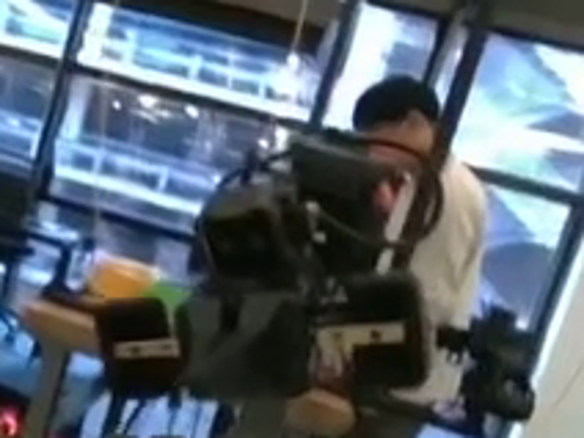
camera depth of the spot at <398, 274> (m) = 0.50
Euclidean distance the spot at <398, 274> to the spot at <59, 246> (m) = 3.93
the spot at <577, 422> depth value (m) = 4.51
the spot at <100, 161> observed depth (m) = 4.76
the spot at <59, 246> camera range (m) = 4.25
the spot at <37, 174> distance from lens (m) = 4.35
the spot at <161, 48> depth from viewpoint (m) = 4.78
point-to-point distance the spot at <560, 414>–the spot at <37, 174> (m) = 2.74
